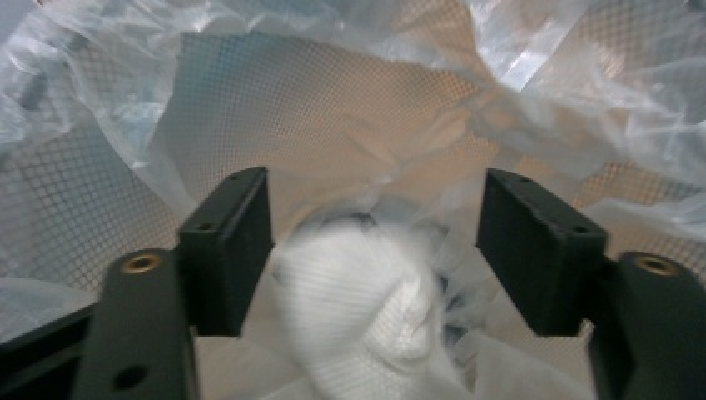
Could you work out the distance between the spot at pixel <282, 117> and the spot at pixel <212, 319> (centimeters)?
15.8 cm

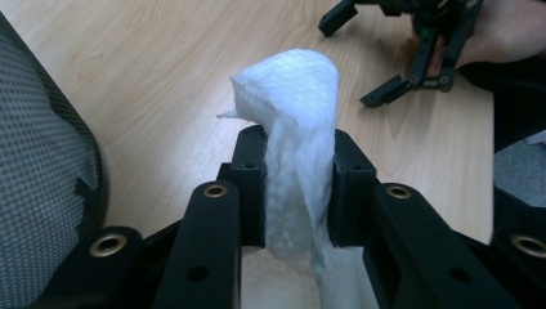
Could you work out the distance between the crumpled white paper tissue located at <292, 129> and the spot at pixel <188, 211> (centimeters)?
4.0 cm

